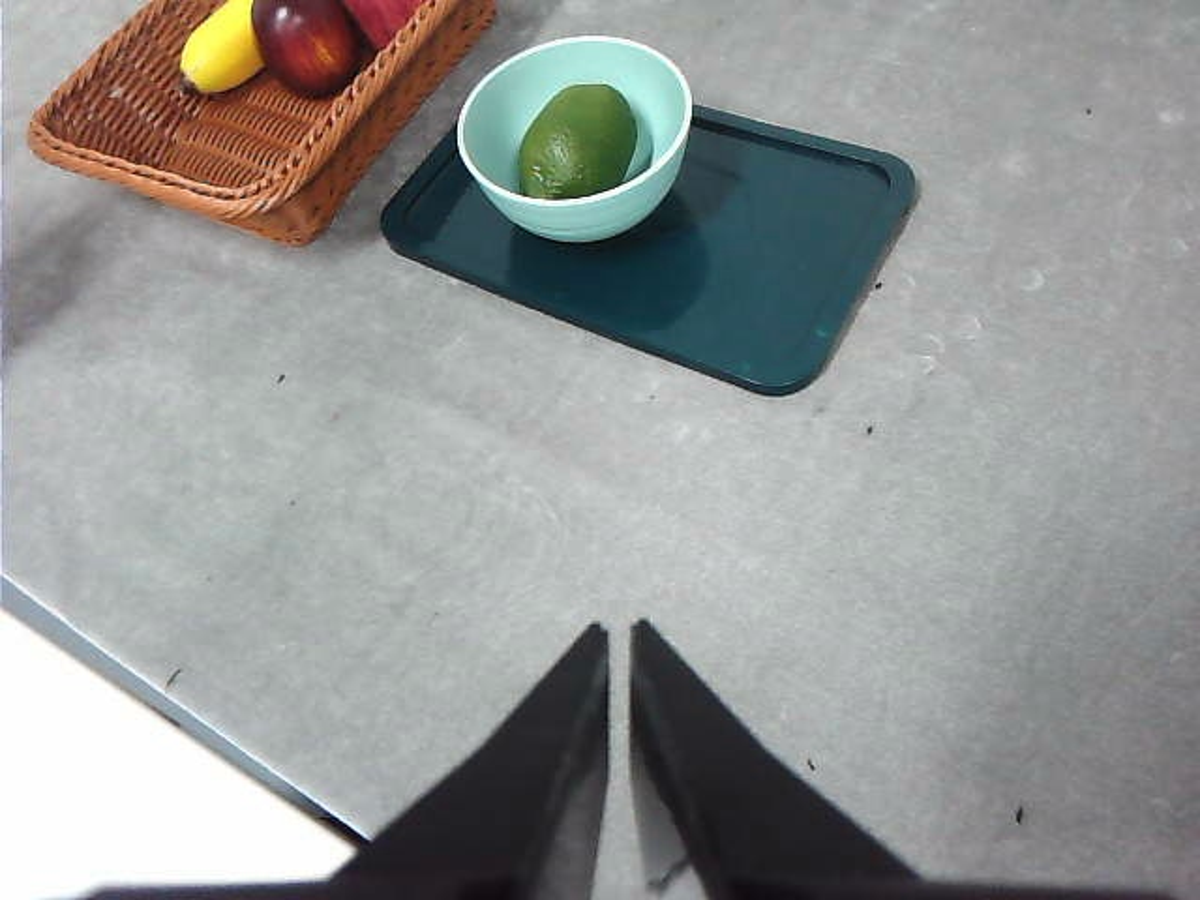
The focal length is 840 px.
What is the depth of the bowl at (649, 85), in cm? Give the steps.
True span ≈ 12.0 cm
Edges: (457, 120), (685, 153)
Span in the image = sqrt((685 - 457)^2 + (153 - 120)^2) = 230 px
Depth = focal length * true span / span in the image = 840 * 12.0 / 230 = 43.8 cm
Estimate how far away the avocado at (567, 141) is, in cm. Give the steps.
True span ≈ 6.2 cm
Edges: (522, 141), (636, 141)
Span in the image = 636 - 522 = 114 px
Depth = focal length * true span / span in the image = 840 * 6.2 / 114 = 45.7 cm
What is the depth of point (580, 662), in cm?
10.7
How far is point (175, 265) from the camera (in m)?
0.503
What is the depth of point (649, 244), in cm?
46.4
